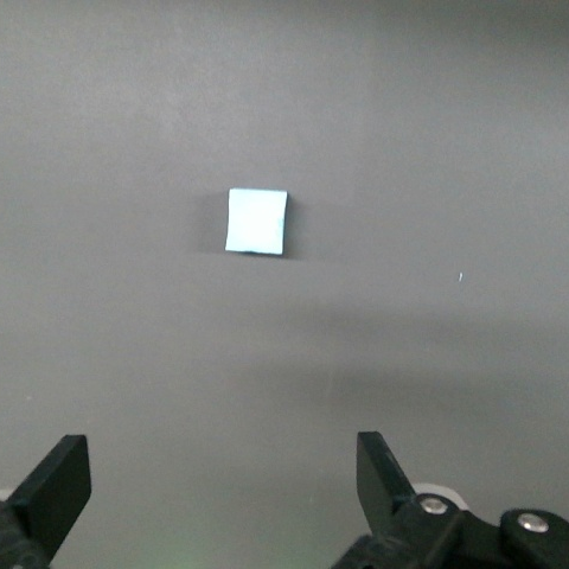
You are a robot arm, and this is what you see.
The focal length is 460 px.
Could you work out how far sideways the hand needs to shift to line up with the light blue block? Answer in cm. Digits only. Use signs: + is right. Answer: +1.3
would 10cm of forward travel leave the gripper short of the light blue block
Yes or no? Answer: Yes
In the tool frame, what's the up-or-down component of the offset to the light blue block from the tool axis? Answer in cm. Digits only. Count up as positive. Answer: +11.9
